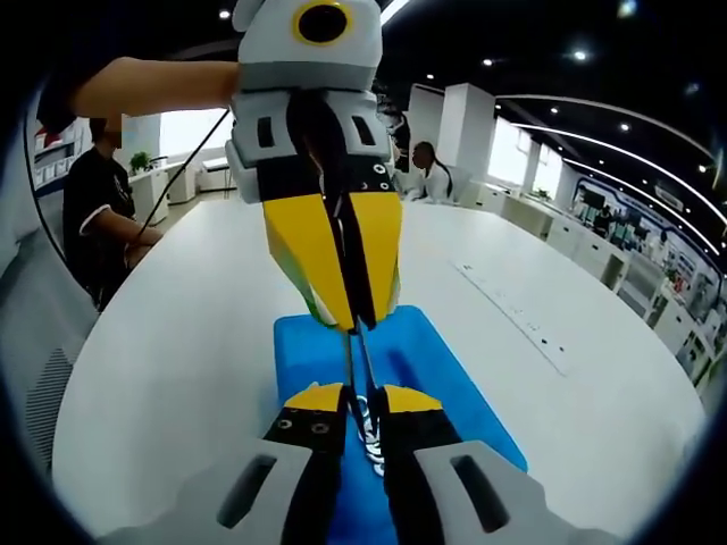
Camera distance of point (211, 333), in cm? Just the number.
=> 20.5
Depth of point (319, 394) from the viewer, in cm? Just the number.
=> 9.3
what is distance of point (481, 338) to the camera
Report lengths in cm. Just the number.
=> 25.2
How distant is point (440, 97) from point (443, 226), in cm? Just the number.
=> 477.8
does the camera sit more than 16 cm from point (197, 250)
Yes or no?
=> Yes.
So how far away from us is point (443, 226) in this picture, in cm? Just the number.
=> 62.1
